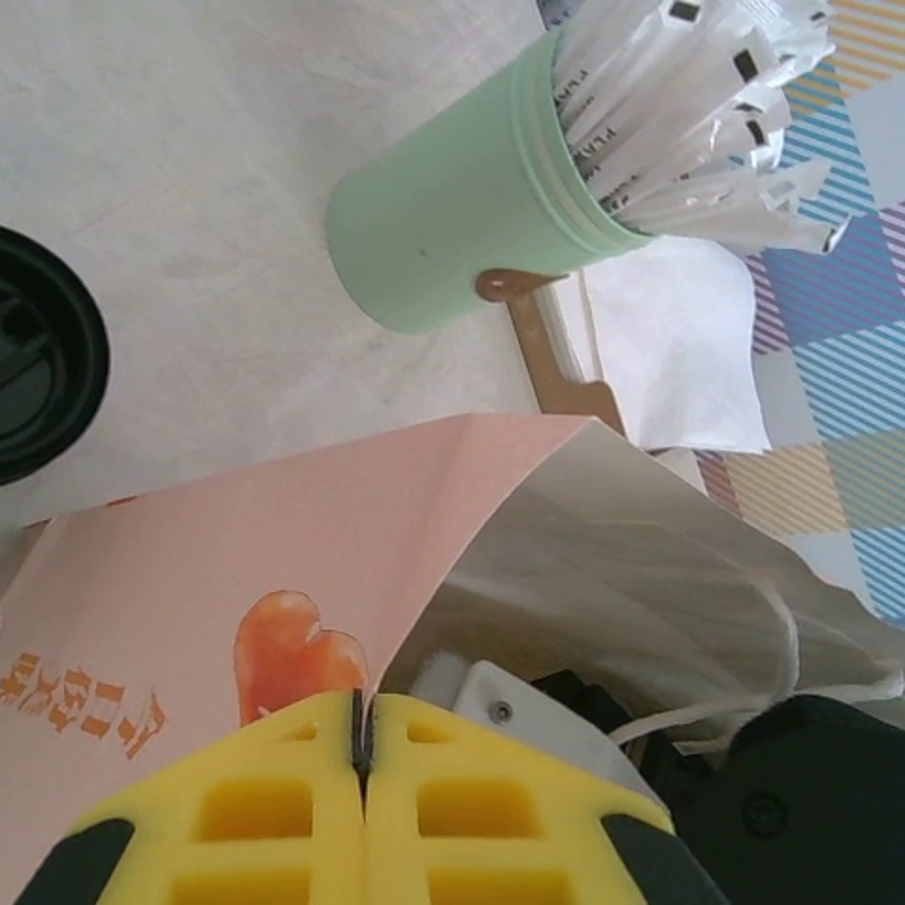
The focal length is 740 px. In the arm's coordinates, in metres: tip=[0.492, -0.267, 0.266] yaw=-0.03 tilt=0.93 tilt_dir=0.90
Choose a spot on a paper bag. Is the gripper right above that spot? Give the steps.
Paper bag: at (164, 617)
Where the gripper would land: (160, 704)
Gap right in the image ≈ 0.007 m
Gap up in the image ≈ 0.016 m
Image right, in the arm's axes = (cos(yaw), sin(yaw)) = (cos(-0.03), sin(-0.03)) = (1.000, -0.030)
Image up, in the arm's axes = (-sin(yaw), cos(yaw)) = (0.030, 1.000)
Move = gap right * image right + gap up * image up = 0.007 * (1.000, -0.030) + 0.016 * (0.030, 1.000) = (0.007, 0.016) m
New position = tip + move = (0.492, -0.267) + (0.007, 0.016) = (0.499, -0.251) m
Distance to move = sqrt(0.007^2 + 0.016^2) = 0.017 m
Lined up (within 0.02 m)? 0.017 < 0.02, so yes
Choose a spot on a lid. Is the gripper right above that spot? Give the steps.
Lid: at (17, 378)
Where the gripper would land: (160, 704)
Gap right in the image ≈ 0.002 m
Gap up in the image ≈ 0.107 m
Image right, in the arm's axes = (cos(yaw), sin(yaw)) = (cos(-0.03), sin(-0.03)) = (1.000, -0.030)
Image up, in the arm's axes = (-sin(yaw), cos(yaw)) = (0.030, 1.000)
Move = gap right * image right + gap up * image up = 0.002 * (1.000, -0.030) + 0.107 * (0.030, 1.000) = (0.005, 0.107) m
New position = tip + move = (0.492, -0.267) + (0.005, 0.107) = (0.497, -0.160) m
Distance to move = sqrt(0.005^2 + 0.107^2) = 0.107 m
Lined up (within 0.02 m)? 0.107 >= 0.02, so no
